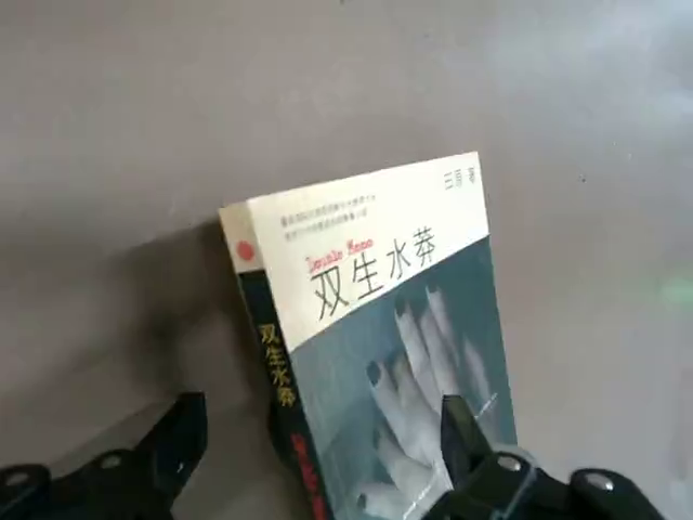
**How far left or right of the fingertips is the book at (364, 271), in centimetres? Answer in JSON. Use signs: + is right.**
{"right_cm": 1.4}

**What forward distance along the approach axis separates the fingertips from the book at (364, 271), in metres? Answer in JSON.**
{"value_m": 0.018}

